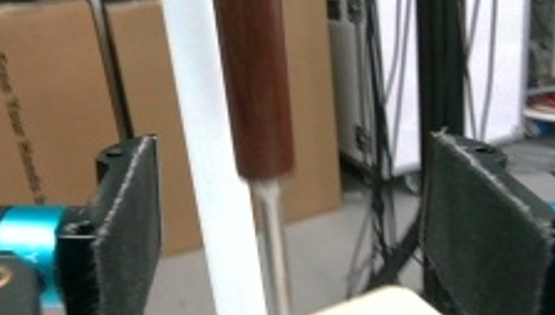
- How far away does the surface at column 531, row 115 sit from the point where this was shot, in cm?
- I'd say 263 centimetres.
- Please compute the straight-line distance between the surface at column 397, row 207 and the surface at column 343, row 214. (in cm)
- It's about 23 centimetres.
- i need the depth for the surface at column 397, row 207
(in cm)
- 216 centimetres from the camera.
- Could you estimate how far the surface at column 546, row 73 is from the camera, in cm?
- Approximately 282 centimetres.
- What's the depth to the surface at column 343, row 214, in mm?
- It's 2254 millimetres away.
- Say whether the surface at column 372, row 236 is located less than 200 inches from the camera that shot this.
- yes
